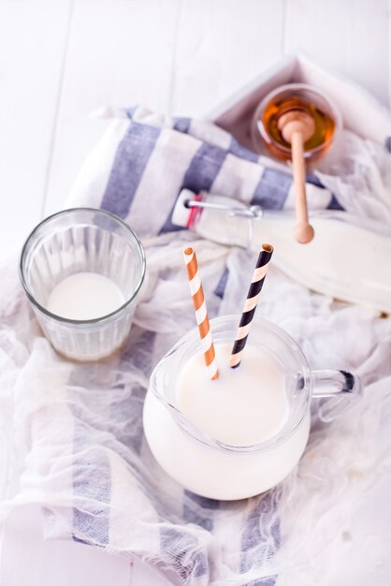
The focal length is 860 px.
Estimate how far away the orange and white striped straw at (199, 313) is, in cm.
69.9
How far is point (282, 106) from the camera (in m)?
0.989
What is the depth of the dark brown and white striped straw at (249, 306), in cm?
68.1
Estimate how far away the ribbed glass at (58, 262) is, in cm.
86.9
